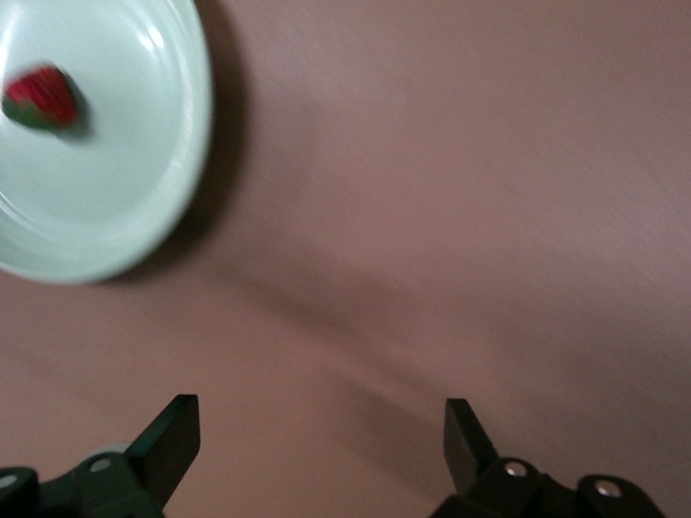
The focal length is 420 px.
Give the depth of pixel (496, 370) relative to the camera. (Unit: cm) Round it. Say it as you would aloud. twenty-two centimetres
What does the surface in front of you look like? It is a smooth, plain pinkish-brown surface with soft shadows across it.
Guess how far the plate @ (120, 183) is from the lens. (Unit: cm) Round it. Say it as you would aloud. twenty-three centimetres
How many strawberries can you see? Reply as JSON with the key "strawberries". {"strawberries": 1}
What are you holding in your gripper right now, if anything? Nothing, the gripper is empty.
